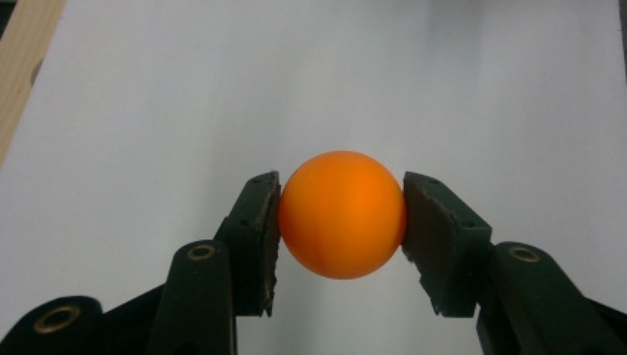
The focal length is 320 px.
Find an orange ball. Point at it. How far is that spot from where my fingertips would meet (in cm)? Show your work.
Where the fingertips would meet: pixel (340, 198), depth ≈ 11.4 cm
Orange ball: pixel (342, 201), depth ≈ 7.8 cm
Forward = object depth − fingertip depth = 7.8 − 11.4 = -3.6 cm
Right of the fingertips ≈ -0.3 cm
Down from the fingertips ≈ -0.2 cm
Straight-line distance = √(forward² + right² + down²) = √((-3.6)² + (-0.3)² + (-0.2)²) = 3.6 cm
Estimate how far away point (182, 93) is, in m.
0.283
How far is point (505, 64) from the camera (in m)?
0.245
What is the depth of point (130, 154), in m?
0.276
